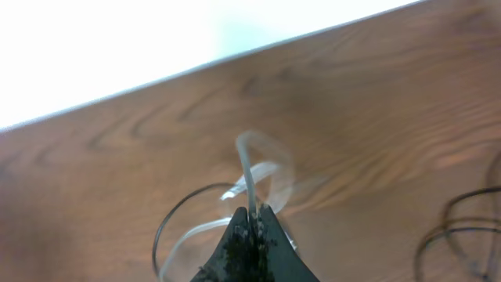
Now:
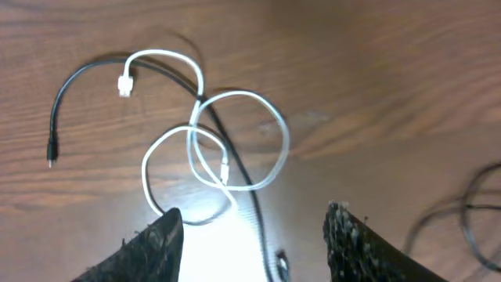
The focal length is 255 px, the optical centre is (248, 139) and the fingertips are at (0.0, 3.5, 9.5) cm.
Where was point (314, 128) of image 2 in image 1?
[319, 187]
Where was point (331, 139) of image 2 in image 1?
[332, 193]
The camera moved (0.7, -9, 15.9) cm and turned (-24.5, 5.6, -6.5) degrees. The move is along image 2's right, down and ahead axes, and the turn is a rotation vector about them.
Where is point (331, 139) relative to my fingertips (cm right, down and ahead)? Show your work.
Match in image 1: (332, 193)
Lens distortion: small
With the camera's turn undone = (332, 193) rotated by (24.5, -5.6, 6.5) degrees = (304, 90)
Shift in y = 90 - 139 = -49 px
Pixels from centre = 90 - 139 = -49 px
Depth = (focal length * move down - pixels from centre * move ahead) / shift = (255 * (-9) - (-49) * 15.9) / (-49) = (-2295 - (-779.1)) / (-49) = -1515.9 / (-49) = 30.9 cm
Right of the camera = (x - centre x) * depth / focal length = (331 - 248) * 30.9 / 255 = 10.1 cm
Down from the camera = (y - centre y) * depth / focal length = (139 - 139) * 30.9 / 255 = 0.0 cm
From the fingertips = (right, down, depth) - fingertips = (10.1, 0.0, 30.9) - (0.0, 3.5, 9.5) = (10.1, -3.5, 21.4) cm
Would the fingertips close on that exact spot? no
